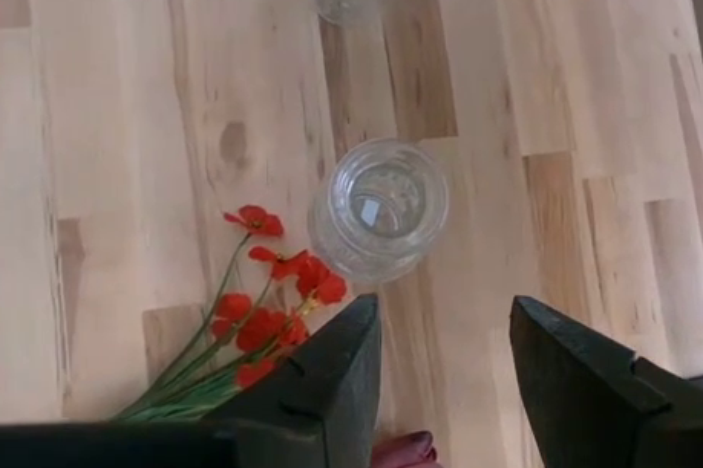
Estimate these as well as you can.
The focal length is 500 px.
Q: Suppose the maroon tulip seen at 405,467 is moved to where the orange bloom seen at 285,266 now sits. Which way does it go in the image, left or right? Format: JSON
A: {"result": "left"}
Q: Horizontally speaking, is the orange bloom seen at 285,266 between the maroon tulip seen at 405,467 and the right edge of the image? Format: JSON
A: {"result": "no"}
